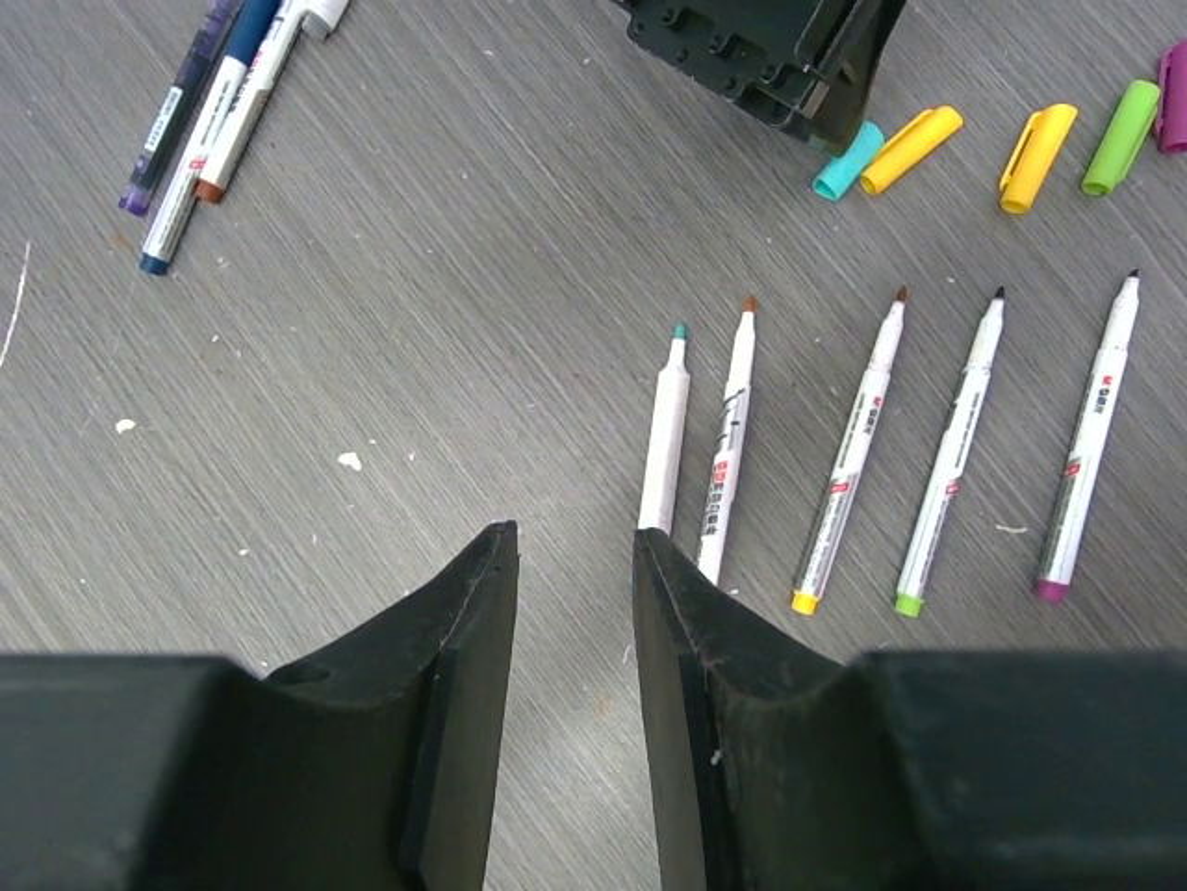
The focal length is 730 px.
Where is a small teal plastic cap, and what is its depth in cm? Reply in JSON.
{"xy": [842, 171], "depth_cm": 28.7}
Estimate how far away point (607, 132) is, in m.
0.305
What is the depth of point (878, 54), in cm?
24.4
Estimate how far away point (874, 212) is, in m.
0.294
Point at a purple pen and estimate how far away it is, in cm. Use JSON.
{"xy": [182, 97], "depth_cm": 31.6}
